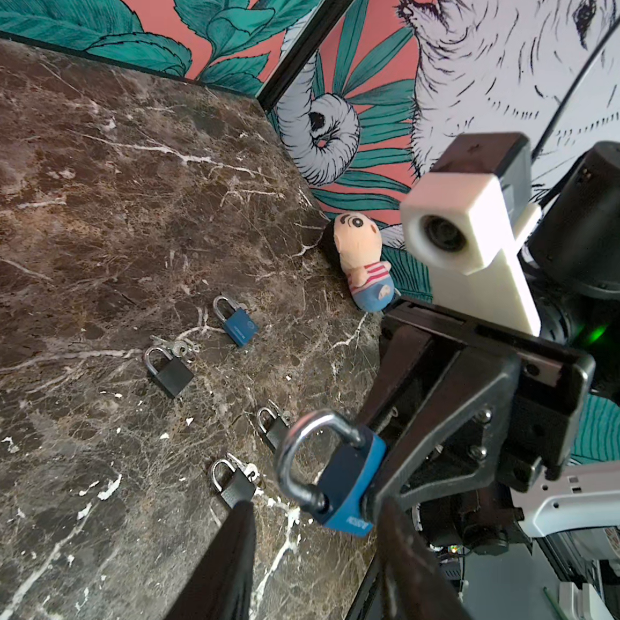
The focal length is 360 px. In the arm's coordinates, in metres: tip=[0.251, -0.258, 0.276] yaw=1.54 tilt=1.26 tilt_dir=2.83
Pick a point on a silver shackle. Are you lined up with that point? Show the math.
Silver shackle: pixel (305, 492)
Going straight down, the gripper lands at: (56, 588)
Offset right in the picture ≈ 0.020 m
Offset up in the picture ≈ 0.014 m
Picture right, in the arm's axes = (cos(yaw), sin(yaw)) = (cos(1.54), sin(1.54)) = (0.031, 1.000)
Picture up, in the arm's axes = (-sin(yaw), cos(yaw)) = (-1.000, 0.031)
Move = offset right · picture right + offset up · picture up = 0.020 · (0.031, 1.000) + 0.014 · (-1.000, 0.031) = (-0.013, 0.020) m
New position = tip + move = (0.251, -0.258) + (-0.013, 0.020) = (0.238, -0.238) m
Length of the move = √((-0.013)² + 0.020²) = 0.024 m
Lined up (within 0.02 m)? 0.024 ≥ 0.02, so no
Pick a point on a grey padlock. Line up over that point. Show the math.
Grey padlock: pixel (234, 490)
Going straight down, the gripper lands at: (56, 588)
Offset right in the picture ≈ 0.122 m
Offset up in the picture ≈ 0.077 m
Picture right, in the arm's axes = (cos(yaw), sin(yaw)) = (cos(1.54), sin(1.54)) = (0.031, 1.000)
Picture up, in the arm's axes = (-sin(yaw), cos(yaw)) = (-1.000, 0.031)
Move = offset right · picture right + offset up · picture up = 0.122 · (0.031, 1.000) + 0.077 · (-1.000, 0.031) = (-0.073, 0.124) m
New position = tip + move = (0.251, -0.258) + (-0.073, 0.124) = (0.178, -0.134) m
Length of the move = √((-0.073)² + 0.124²) = 0.144 m
Lined up to begin with (within 0.02 m)? 0.144 ≥ 0.02, so no
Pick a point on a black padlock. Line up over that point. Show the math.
Black padlock: pixel (173, 376)
Going straight down, the gripper lands at: (56, 588)
Offset right in the picture ≈ 0.037 m
Offset up in the picture ≈ 0.162 m
Picture right, in the arm's axes = (cos(yaw), sin(yaw)) = (cos(1.54), sin(1.54)) = (0.031, 1.000)
Picture up, in the arm's axes = (-sin(yaw), cos(yaw)) = (-1.000, 0.031)
Move = offset right · picture right + offset up · picture up = 0.037 · (0.031, 1.000) + 0.162 · (-1.000, 0.031) = (-0.161, 0.042) m
New position = tip + move = (0.251, -0.258) + (-0.161, 0.042) = (0.090, -0.216) m
Length of the move = √((-0.161)² + 0.042²) = 0.166 m
Lined up to begin with (within 0.02 m)? 0.166 ≥ 0.02, so no
